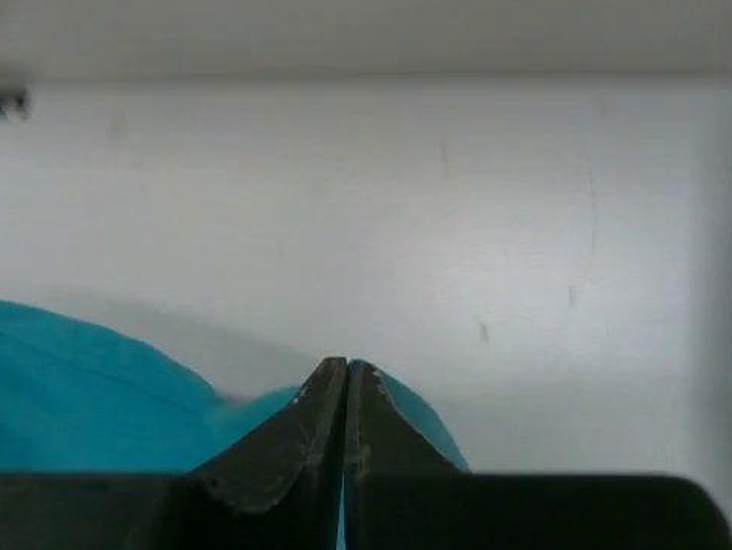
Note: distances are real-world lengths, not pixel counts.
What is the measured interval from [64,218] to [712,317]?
0.674 meters

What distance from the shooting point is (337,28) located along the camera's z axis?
0.465 m

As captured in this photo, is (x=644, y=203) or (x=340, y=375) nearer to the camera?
(x=340, y=375)

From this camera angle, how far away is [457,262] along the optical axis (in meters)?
0.518

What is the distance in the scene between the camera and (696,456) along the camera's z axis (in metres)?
0.415

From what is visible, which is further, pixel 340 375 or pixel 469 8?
pixel 469 8

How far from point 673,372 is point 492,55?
0.902 feet

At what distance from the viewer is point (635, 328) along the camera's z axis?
0.453m

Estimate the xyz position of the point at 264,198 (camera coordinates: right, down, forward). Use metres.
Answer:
(-0.103, -0.076, 0.608)

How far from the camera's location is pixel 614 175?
0.489 metres

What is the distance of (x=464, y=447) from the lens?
47.5 cm

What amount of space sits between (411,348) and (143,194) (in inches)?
14.11

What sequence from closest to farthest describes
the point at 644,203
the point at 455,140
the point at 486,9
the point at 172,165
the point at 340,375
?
1. the point at 340,375
2. the point at 486,9
3. the point at 644,203
4. the point at 455,140
5. the point at 172,165

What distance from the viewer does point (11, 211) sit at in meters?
0.741

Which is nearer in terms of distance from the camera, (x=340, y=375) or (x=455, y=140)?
(x=340, y=375)

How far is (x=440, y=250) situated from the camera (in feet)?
1.727

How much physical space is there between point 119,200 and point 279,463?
2.175 feet

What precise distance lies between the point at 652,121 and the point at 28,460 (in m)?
0.530

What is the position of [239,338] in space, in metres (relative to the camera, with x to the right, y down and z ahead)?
(-0.122, 0.062, 0.577)

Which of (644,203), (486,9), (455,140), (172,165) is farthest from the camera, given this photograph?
(172,165)

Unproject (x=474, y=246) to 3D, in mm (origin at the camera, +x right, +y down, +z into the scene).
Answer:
(93, -24, 516)

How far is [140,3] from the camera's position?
0.485 meters

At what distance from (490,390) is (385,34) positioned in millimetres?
290
